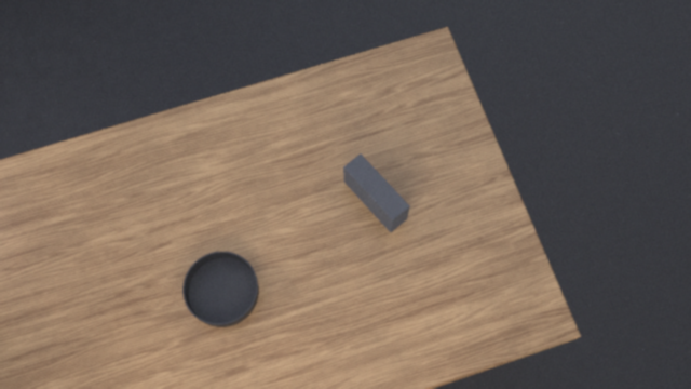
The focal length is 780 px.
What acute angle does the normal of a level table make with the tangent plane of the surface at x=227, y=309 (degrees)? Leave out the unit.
90

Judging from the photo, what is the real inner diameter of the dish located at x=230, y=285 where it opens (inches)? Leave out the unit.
3.9

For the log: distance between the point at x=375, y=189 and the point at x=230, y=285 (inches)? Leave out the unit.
9.6

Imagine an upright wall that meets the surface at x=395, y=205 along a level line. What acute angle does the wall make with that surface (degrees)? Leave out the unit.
90

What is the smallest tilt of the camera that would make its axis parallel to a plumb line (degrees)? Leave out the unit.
19

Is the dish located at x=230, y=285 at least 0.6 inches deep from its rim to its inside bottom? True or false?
true

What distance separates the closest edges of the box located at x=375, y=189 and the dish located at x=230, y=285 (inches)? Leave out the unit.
7.2

